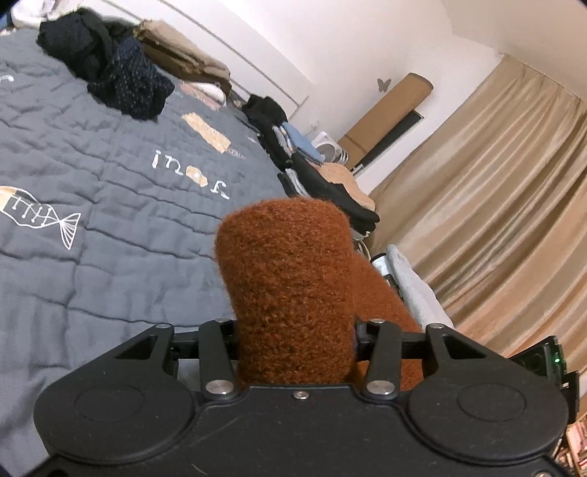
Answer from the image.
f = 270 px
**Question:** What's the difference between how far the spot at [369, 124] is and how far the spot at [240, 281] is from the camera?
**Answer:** 193 cm

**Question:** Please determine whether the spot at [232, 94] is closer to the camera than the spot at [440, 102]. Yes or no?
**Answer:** Yes

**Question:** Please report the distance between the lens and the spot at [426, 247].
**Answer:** 155 cm

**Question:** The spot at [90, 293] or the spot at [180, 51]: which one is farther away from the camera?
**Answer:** The spot at [180, 51]

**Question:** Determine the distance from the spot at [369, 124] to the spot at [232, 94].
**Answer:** 111 cm

